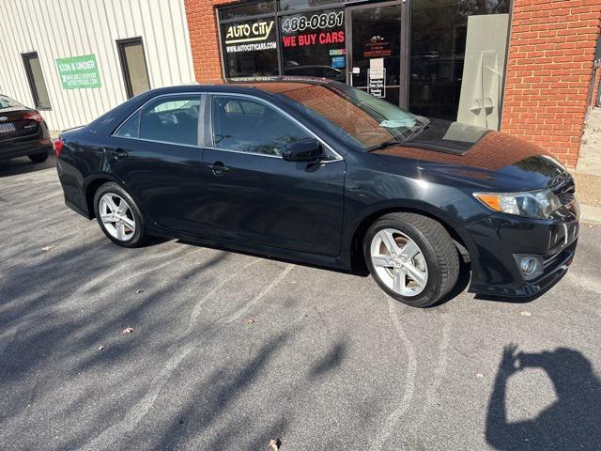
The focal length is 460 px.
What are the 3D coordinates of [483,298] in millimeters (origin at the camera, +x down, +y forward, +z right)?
(549, 3498, 1379)

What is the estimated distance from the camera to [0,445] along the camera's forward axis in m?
2.43

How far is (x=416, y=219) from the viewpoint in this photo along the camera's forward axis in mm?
3186

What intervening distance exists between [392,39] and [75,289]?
19.9 feet

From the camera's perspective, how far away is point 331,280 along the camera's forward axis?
391cm

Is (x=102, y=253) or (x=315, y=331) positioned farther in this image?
(x=102, y=253)

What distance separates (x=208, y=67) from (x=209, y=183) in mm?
6632

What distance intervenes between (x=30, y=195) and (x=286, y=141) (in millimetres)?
5521

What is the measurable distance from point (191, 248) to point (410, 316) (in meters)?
2.46

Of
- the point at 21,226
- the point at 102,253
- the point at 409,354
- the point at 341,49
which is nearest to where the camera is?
the point at 409,354

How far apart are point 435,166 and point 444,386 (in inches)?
55.9

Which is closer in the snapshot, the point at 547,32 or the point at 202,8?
the point at 547,32

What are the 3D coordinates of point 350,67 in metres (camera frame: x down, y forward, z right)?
(-2.77, 8.12, 0.88)

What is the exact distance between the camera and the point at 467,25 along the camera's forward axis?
271 inches

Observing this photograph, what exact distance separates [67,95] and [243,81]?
1052 centimetres

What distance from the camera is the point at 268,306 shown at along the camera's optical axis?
11.8ft

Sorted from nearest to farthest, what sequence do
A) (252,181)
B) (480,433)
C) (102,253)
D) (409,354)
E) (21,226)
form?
(480,433) < (409,354) < (252,181) < (102,253) < (21,226)

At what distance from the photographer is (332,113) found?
380 cm

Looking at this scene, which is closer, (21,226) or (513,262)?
(513,262)

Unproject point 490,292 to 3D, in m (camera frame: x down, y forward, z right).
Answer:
(0.45, 3.12, 1.28)

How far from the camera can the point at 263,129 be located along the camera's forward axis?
377 cm

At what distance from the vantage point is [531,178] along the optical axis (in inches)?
123

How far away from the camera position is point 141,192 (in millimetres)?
4418
